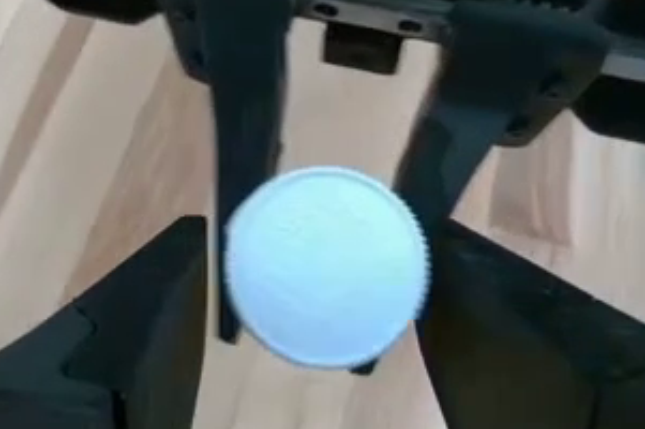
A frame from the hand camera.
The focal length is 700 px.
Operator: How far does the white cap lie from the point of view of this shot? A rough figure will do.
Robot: About 9 cm from the camera.
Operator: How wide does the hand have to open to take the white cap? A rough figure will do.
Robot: About 3 cm, judging by the image.
